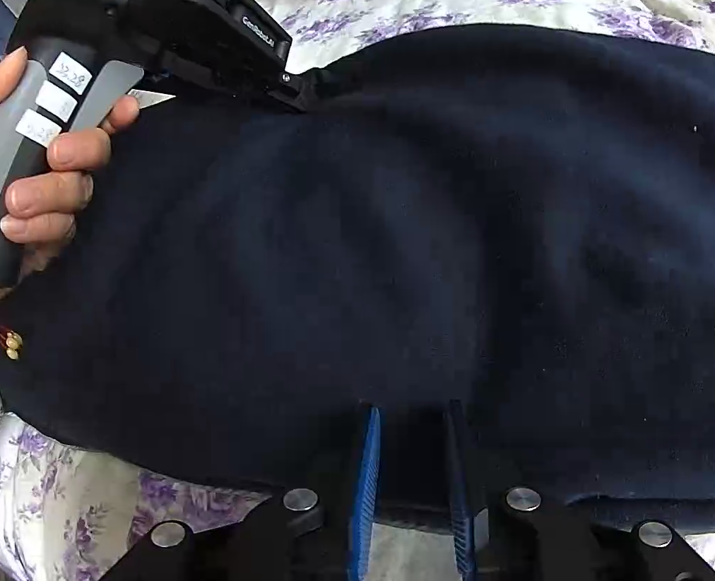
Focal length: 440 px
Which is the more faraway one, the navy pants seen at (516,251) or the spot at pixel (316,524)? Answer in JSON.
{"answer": "navy pants seen at (516,251)"}
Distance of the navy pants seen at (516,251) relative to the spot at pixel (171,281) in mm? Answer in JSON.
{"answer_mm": 139}
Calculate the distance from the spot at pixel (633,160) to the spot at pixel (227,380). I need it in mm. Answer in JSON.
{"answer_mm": 156}
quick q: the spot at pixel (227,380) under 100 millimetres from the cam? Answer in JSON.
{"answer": false}
